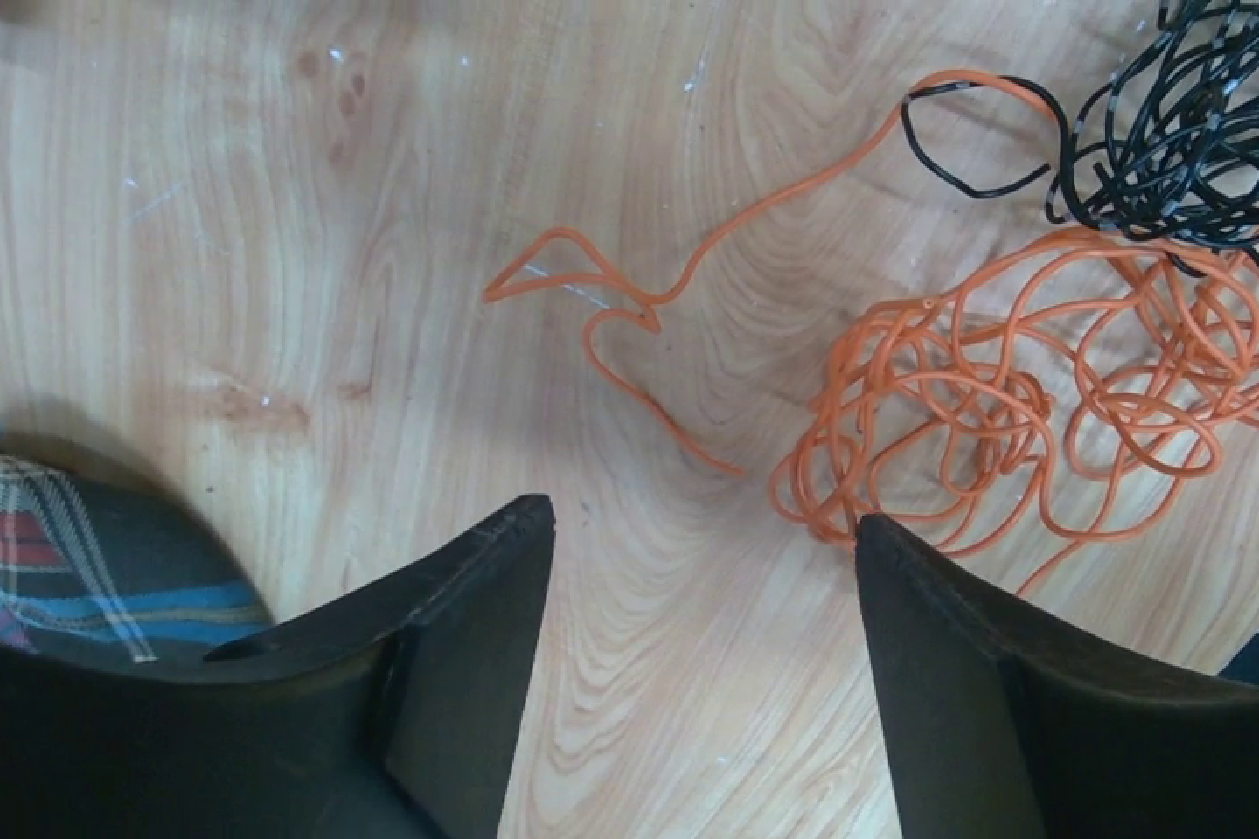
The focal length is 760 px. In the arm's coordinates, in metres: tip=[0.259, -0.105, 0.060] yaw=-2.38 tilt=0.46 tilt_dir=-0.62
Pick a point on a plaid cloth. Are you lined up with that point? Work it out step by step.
Plaid cloth: pixel (93, 577)
Where the gripper would land: (726, 420)
Error right in the picture ≈ -0.169 m
Error up in the picture ≈ -0.044 m
Picture right, in the arm's axes = (cos(yaw), sin(yaw)) = (cos(-2.38), sin(-2.38)) = (-0.724, -0.690)
Picture up, in the arm's axes = (-sin(yaw), cos(yaw)) = (0.690, -0.724)
Move = error right × picture right + error up × picture up = -0.169 × (-0.724, -0.690) + (-0.044) × (0.690, -0.724) = (0.092, 0.148) m
Goal = tip + move = (0.259, -0.105) + (0.092, 0.148) = (0.351, 0.043) m
Length of the move = √(0.092² + 0.148²) = 0.174 m
Lined up (within 0.02 m)? 0.174 ≥ 0.02, so no
